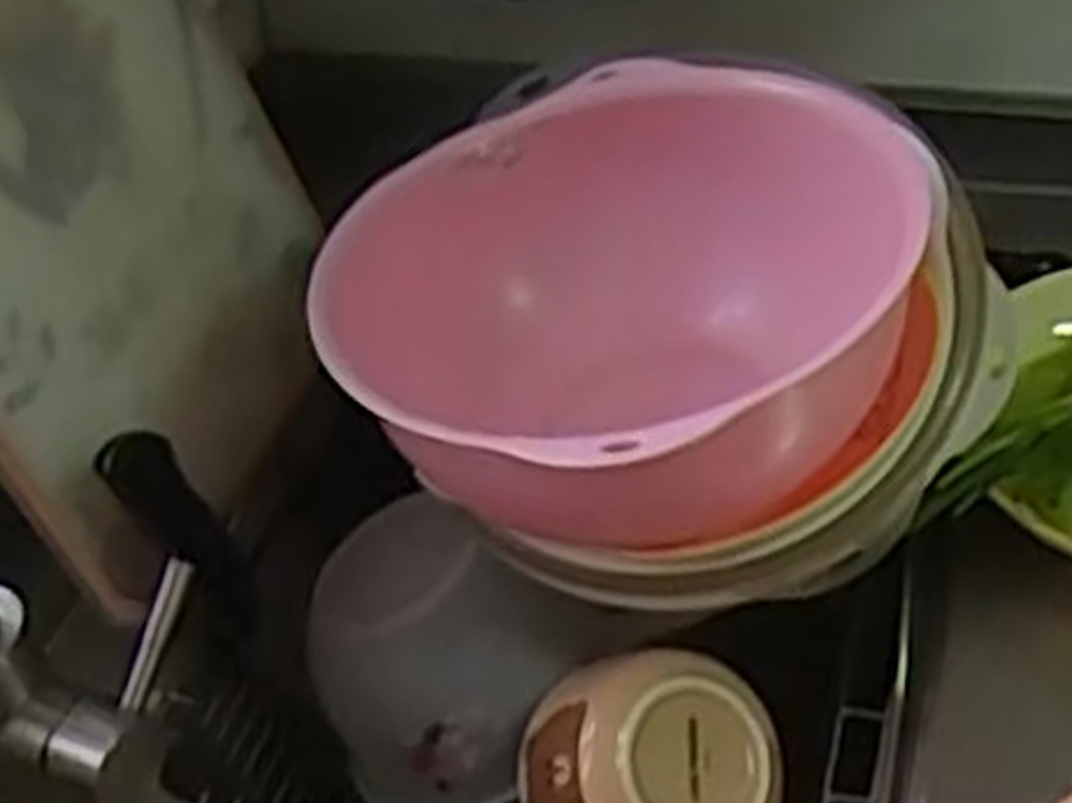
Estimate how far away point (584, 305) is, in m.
0.585
